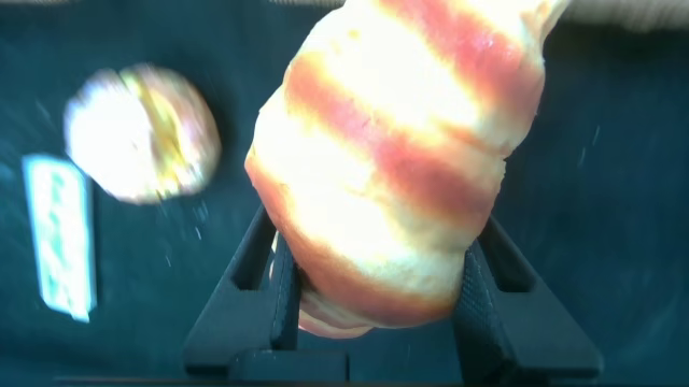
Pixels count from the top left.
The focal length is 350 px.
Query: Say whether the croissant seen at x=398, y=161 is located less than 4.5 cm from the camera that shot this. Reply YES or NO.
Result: NO
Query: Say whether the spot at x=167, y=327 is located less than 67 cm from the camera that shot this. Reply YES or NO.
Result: YES
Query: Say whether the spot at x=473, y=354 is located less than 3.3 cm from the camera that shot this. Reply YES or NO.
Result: NO
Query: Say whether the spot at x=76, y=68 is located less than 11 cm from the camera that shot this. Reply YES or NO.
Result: NO
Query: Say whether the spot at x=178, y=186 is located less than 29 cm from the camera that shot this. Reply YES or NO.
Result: YES
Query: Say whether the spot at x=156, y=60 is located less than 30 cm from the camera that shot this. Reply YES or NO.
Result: YES
